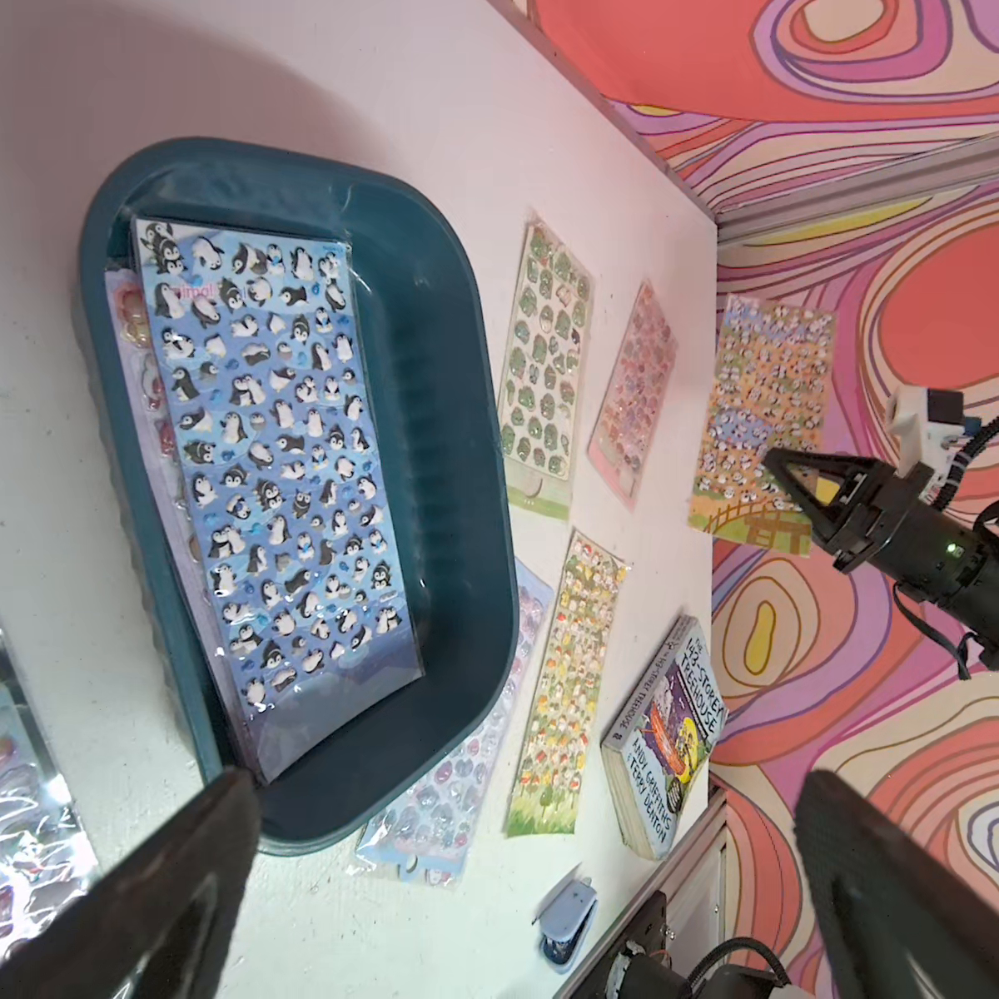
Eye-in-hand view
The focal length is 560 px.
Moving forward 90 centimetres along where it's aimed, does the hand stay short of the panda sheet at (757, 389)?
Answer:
no
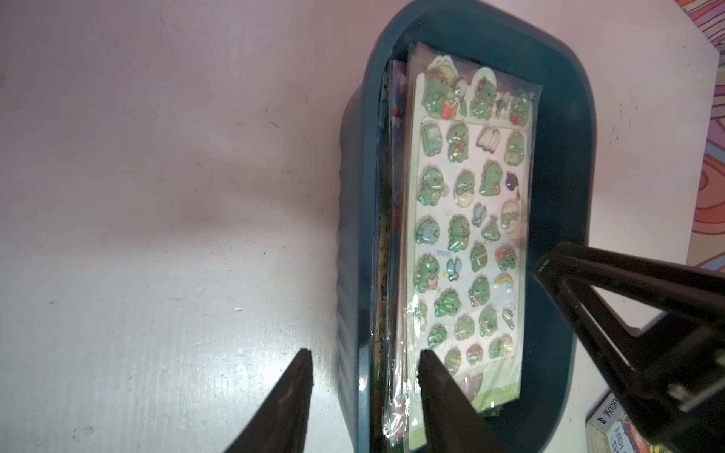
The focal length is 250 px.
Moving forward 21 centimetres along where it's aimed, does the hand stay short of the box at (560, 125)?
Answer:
no
